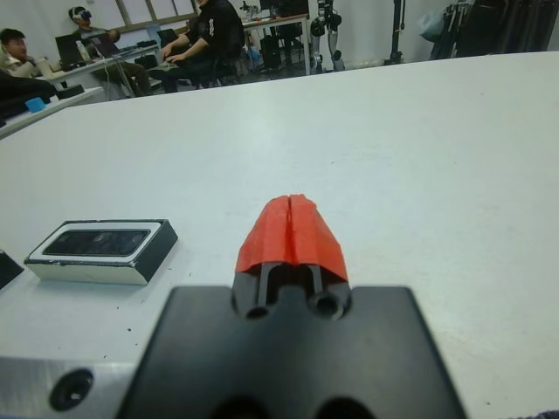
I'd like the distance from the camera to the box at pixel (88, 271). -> Estimated at 18.4 cm.
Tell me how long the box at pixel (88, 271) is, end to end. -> I'd put the box at pixel (88, 271) at 10.8 cm.
